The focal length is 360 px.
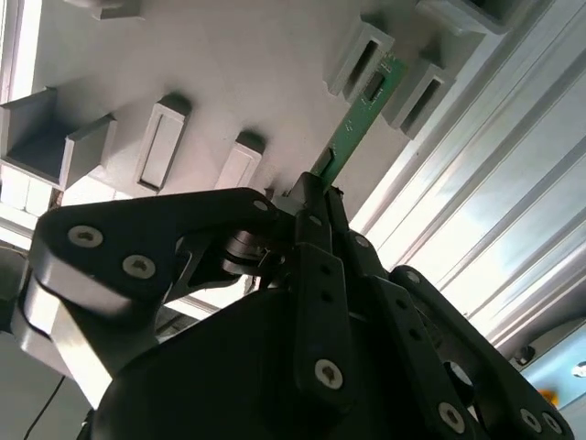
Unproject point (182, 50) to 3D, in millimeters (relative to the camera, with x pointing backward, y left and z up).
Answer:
(-192, 58, 89)

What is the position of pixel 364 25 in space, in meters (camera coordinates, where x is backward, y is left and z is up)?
(-0.164, -0.033, 0.087)

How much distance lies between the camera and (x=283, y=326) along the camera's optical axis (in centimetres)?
7.9

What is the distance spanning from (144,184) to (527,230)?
256 mm

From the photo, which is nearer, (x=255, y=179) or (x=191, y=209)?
(x=191, y=209)

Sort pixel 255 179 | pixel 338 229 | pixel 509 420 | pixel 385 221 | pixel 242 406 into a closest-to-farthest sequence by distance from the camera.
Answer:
pixel 242 406 < pixel 509 420 < pixel 338 229 < pixel 255 179 < pixel 385 221

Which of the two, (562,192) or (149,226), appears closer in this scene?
(149,226)

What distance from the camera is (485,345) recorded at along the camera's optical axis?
0.340 ft

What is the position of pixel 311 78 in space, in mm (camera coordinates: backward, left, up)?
(-197, -11, 76)

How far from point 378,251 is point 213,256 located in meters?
0.177

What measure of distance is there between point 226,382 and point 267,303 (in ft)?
0.077

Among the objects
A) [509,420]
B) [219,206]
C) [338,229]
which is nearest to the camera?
[509,420]

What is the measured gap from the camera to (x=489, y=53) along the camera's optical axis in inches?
7.54

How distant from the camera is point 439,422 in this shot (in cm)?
6.4

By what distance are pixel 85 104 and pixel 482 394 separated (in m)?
0.235

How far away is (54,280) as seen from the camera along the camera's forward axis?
0.226 ft

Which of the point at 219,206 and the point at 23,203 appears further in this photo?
the point at 23,203

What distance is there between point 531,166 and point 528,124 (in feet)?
0.092

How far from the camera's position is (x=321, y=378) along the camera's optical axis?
2.52 inches

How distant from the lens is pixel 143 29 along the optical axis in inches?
7.40

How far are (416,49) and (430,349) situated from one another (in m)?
0.161

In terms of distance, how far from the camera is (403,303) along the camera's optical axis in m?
0.097

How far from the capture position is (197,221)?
0.097 metres
